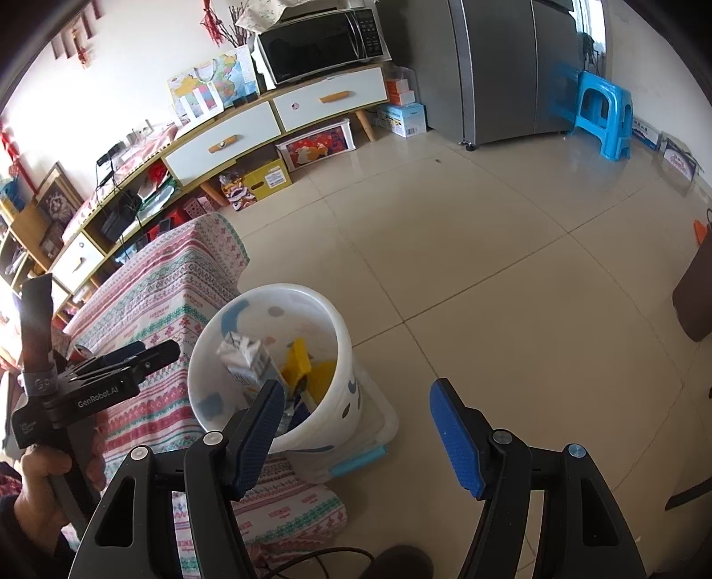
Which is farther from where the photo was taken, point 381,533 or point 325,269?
point 325,269

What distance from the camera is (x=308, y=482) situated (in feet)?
1.143

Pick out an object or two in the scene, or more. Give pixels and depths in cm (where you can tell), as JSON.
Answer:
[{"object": "bucket", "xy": [347, 401]}, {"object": "carton", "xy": [245, 356], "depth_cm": 27.2}]

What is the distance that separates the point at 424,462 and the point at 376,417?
6.47 inches

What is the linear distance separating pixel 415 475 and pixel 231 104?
1.380 m

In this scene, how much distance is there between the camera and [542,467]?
0.061 m

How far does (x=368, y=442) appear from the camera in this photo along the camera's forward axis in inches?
14.10

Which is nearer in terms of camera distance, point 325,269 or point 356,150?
point 325,269

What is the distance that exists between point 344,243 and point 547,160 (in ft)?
3.191

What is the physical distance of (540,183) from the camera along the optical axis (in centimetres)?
75.6

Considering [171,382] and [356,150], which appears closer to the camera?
[171,382]

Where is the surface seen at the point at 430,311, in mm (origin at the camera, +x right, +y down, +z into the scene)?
(162, -6, 593)

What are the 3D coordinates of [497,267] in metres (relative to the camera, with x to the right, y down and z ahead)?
(0.347, -0.116, 0.615)

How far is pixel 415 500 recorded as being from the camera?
1.313ft

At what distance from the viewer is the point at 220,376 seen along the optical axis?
0.989 ft

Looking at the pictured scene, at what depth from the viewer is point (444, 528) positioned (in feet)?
1.179

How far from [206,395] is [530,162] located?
1.263 metres

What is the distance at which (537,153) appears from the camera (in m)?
0.866
